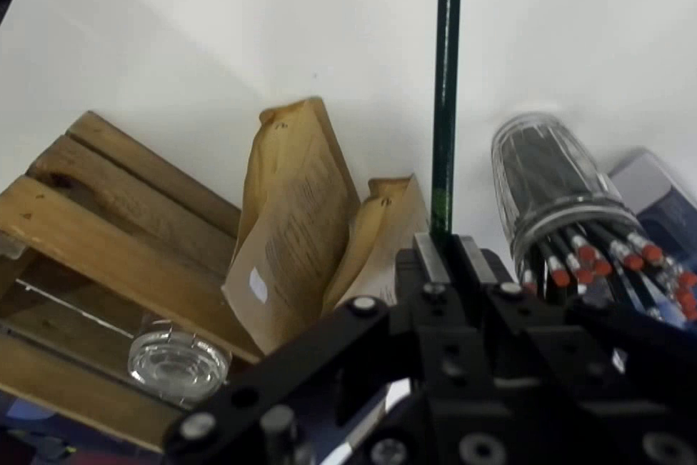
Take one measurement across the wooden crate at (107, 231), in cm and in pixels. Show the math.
Physical size ≈ 25.6 cm
Edge pixels: (41, 405), (191, 179)
Size in pixels = √((191 − 41)² + (405 − 179)²) = 271 px
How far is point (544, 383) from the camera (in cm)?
9.3
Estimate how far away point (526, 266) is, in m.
0.297
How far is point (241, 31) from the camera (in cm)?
36.9
